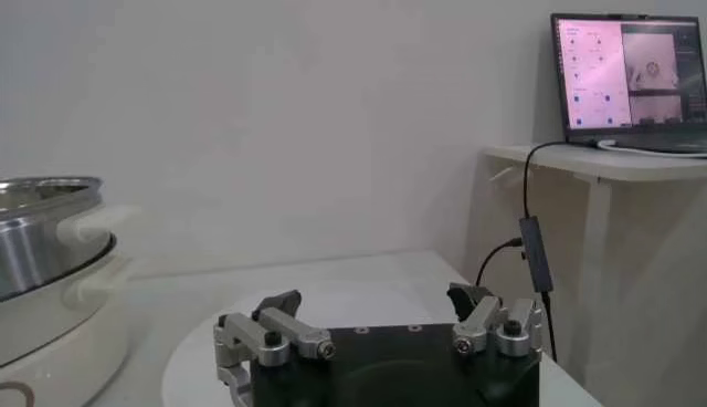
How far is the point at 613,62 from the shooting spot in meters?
0.747

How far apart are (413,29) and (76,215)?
637 mm

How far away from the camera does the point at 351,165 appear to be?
0.758 meters

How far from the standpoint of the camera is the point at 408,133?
30.12 inches

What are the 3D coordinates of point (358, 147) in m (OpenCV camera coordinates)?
(0.004, -0.129, 0.751)

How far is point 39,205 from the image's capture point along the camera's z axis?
1.113 feet

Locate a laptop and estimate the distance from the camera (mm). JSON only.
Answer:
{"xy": [630, 76], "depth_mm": 754}

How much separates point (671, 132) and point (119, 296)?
1.048m

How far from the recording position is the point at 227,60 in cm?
65.6

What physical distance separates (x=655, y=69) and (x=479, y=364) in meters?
0.930

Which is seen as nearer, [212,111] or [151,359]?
[151,359]

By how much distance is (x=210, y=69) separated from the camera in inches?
25.74

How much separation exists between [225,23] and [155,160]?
0.917 ft

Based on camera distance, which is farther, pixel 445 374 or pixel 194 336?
pixel 194 336

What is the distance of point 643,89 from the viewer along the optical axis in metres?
0.759

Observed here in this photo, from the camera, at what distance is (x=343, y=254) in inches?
31.62

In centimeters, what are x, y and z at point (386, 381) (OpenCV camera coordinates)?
(1.1, 6.3, 13.3)

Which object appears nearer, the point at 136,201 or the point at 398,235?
the point at 136,201
